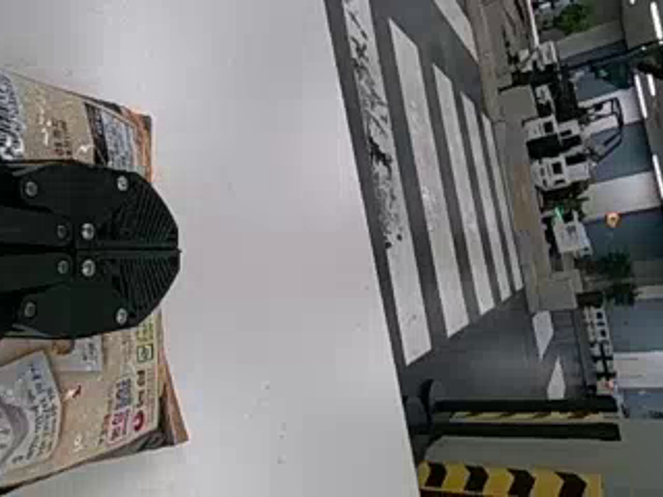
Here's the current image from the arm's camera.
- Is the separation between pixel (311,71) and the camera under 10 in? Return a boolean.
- false
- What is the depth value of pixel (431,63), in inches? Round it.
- 155 in
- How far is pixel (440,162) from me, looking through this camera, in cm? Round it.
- 358 cm
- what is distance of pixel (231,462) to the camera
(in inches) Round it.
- 11 in
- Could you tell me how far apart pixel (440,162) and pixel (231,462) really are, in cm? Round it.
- 352 cm
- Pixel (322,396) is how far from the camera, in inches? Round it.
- 15 in
